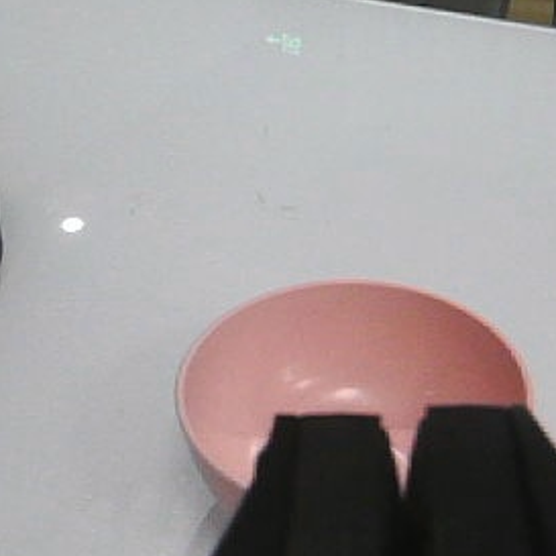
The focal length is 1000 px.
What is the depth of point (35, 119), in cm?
69.5
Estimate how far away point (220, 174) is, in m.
0.639
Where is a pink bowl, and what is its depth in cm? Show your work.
Position in the image: (337, 347)
Edges: (178, 410), (515, 350)
Span in the image = sqrt((515 - 178)**2 + (410 - 350)**2) = 342 px
Real span ~ 13.6 cm
Distance from the camera = focal length * real span / span in the image = 1000 * 13.6 / 342 = 39.8 cm
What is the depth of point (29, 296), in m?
0.515
